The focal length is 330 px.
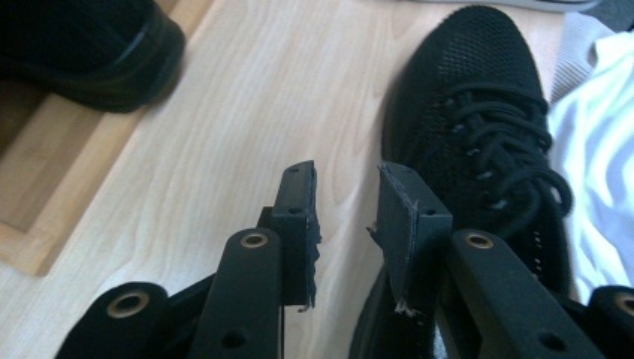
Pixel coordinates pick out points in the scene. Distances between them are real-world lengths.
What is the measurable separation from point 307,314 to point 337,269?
1.32 inches

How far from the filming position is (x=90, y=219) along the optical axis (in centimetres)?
22.5

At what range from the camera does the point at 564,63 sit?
0.311 meters

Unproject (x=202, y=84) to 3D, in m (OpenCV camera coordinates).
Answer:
(-0.090, -0.075, 0.255)

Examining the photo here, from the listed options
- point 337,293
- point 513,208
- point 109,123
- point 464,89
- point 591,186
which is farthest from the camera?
point 591,186

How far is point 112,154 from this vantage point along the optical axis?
0.767 feet

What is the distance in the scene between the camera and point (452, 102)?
166 millimetres

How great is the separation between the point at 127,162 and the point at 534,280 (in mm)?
253

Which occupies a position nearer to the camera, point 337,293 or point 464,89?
point 464,89

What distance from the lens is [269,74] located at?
0.257m

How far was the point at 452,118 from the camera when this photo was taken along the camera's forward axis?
0.519ft

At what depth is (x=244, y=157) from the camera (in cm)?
23.6

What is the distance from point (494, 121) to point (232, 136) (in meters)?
0.171

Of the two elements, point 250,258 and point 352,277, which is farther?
point 352,277

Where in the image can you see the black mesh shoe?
(477, 141)

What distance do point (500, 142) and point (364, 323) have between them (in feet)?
0.414

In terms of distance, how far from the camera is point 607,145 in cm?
26.9

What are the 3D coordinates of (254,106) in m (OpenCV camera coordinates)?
(-0.048, -0.056, 0.248)
